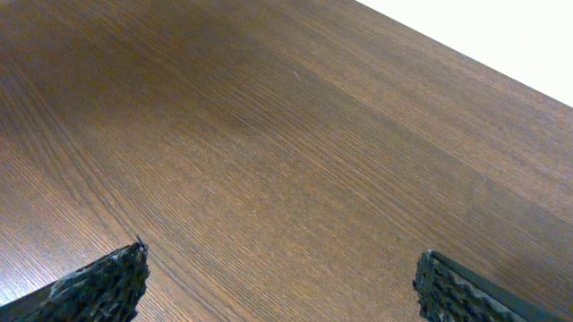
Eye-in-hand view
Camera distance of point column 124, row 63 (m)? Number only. 0.363
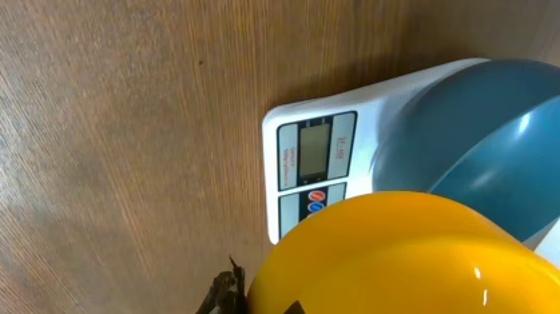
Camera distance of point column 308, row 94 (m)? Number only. 0.294
